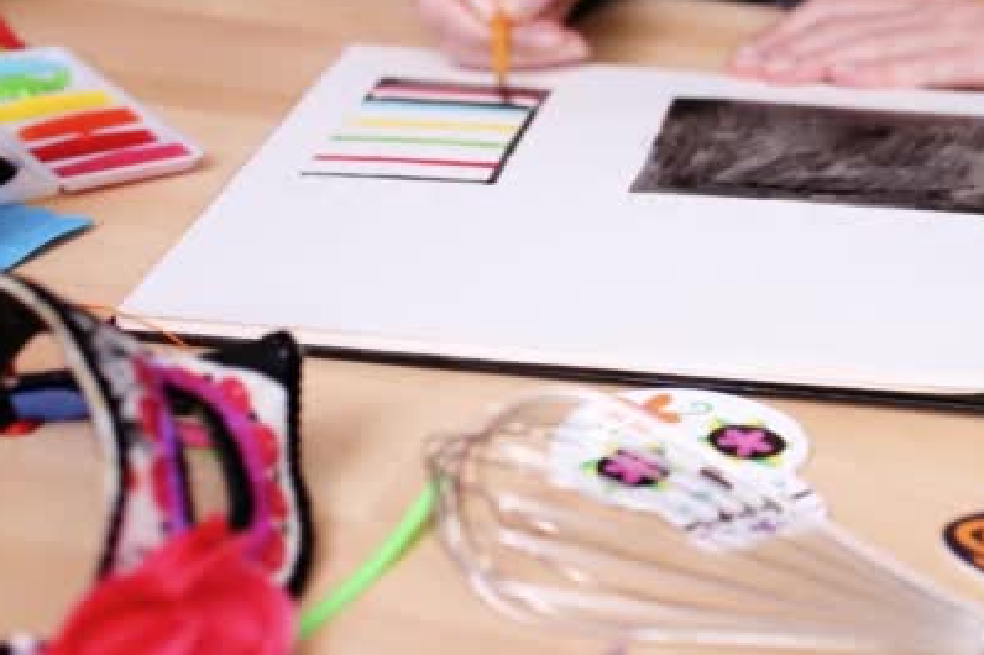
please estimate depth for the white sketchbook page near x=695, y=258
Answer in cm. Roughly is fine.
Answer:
About 87cm.
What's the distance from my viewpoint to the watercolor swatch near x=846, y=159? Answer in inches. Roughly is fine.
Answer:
37in from the camera.
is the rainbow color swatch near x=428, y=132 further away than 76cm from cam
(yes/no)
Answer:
yes
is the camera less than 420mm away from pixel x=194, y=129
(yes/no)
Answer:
no
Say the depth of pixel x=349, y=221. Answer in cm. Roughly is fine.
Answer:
That's 90cm.
